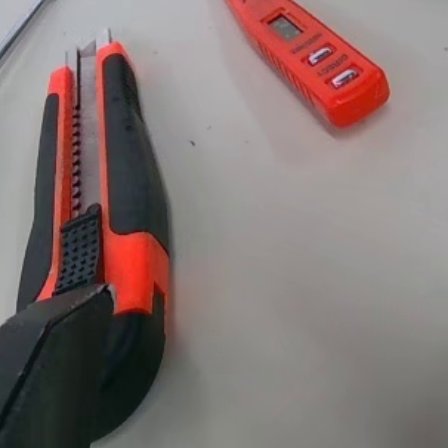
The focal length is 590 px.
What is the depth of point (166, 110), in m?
0.174
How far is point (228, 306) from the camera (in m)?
0.128
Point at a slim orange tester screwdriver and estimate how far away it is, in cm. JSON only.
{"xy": [345, 87], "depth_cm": 13.8}
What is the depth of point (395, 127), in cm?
13.8
